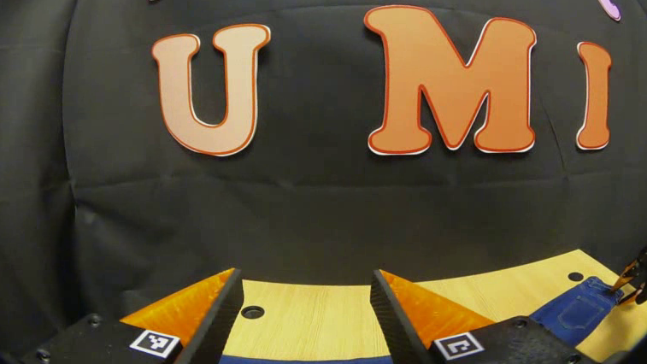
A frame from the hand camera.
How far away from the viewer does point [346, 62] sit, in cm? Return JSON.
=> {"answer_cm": 43.2}
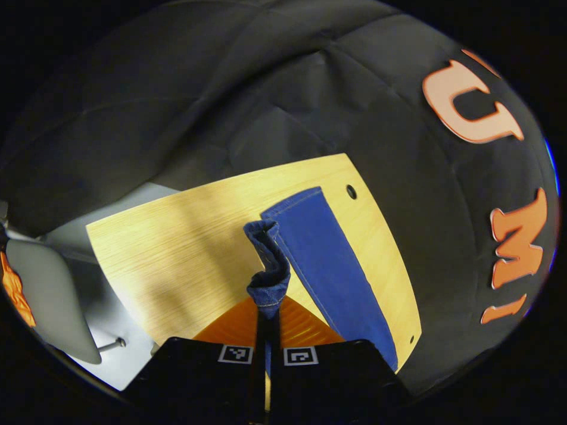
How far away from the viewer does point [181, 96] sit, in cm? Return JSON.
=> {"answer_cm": 38.5}
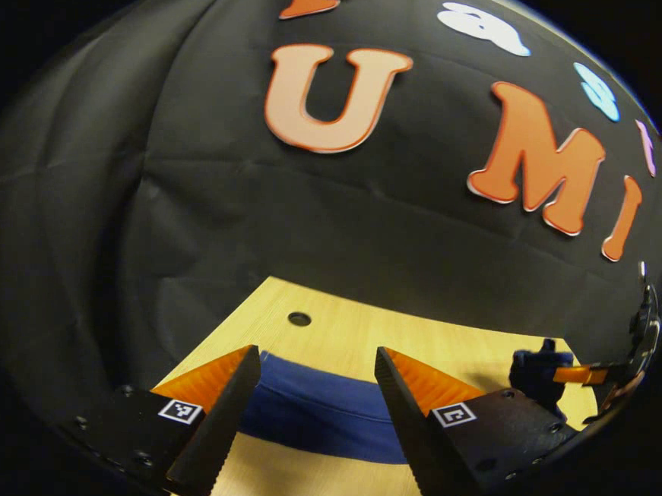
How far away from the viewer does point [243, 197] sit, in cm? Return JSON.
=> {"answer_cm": 49.3}
